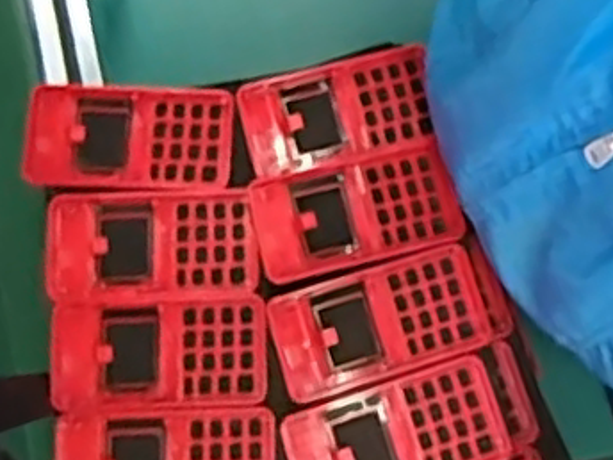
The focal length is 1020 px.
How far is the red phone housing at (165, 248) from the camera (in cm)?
59.9
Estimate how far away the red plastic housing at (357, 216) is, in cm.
60.6
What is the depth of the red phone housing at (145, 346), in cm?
58.7
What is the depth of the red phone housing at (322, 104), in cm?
62.7
